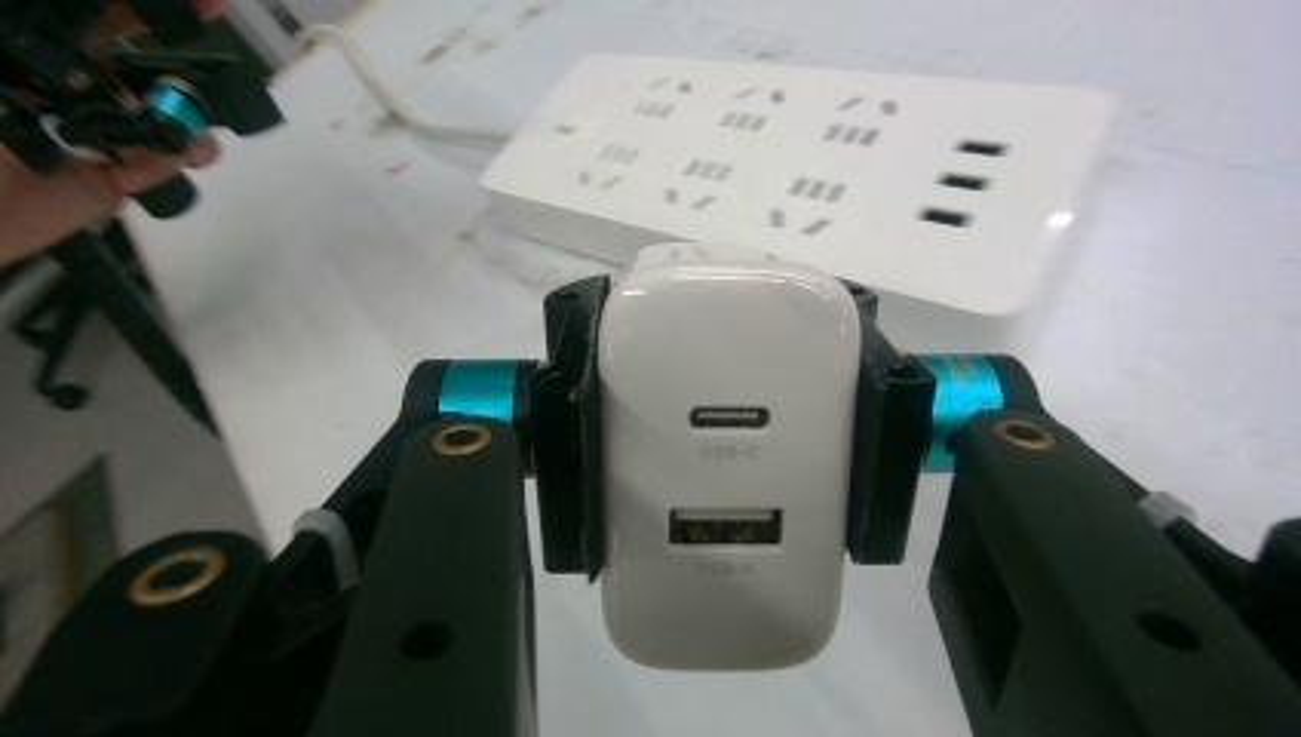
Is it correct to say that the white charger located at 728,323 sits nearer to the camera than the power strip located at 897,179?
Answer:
yes
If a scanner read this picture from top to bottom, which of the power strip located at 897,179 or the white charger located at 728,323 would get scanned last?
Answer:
the white charger
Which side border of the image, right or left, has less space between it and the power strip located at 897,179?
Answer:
right
